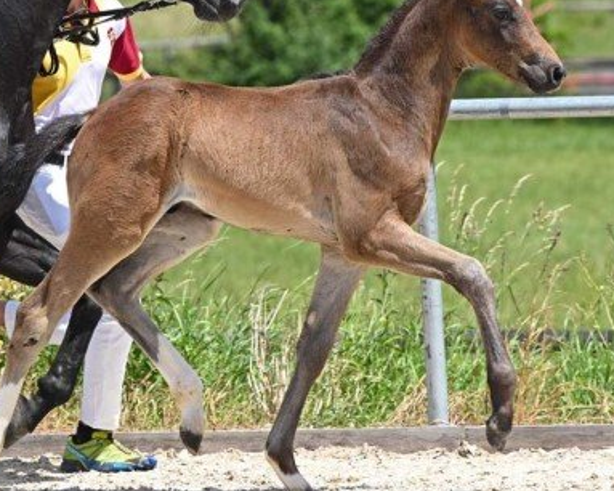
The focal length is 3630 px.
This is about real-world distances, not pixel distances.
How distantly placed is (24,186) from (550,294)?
3627mm

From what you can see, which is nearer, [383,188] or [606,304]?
[383,188]

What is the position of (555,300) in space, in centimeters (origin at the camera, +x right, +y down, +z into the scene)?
(125, 28, 1828)

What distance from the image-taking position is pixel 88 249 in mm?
12208

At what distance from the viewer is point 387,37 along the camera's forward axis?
12.9 m

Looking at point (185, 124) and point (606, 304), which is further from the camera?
point (606, 304)

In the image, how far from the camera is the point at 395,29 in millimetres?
12858

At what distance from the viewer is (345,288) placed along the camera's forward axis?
12.9 meters

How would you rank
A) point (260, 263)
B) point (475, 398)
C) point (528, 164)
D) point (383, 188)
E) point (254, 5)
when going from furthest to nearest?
point (254, 5)
point (528, 164)
point (260, 263)
point (475, 398)
point (383, 188)

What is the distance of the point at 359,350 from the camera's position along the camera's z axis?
1540cm

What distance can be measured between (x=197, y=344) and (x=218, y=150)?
3.26m

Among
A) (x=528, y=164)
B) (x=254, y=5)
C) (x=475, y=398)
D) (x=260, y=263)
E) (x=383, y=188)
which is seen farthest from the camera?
(x=254, y=5)

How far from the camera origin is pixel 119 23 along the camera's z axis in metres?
14.1

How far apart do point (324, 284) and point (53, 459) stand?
1849mm

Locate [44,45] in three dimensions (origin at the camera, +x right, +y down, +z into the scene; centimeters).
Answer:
(-95, -72, 1305)

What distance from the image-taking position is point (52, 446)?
1438 cm

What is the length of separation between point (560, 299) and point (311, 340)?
7.56 meters

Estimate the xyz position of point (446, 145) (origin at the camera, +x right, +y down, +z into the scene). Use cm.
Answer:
(175, -126, 4560)

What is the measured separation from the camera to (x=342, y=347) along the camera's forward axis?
15.4 m

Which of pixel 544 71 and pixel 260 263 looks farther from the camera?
pixel 260 263

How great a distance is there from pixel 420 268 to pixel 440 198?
17.1 m

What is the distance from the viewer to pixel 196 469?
45.0 feet

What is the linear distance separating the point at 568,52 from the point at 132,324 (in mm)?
48201
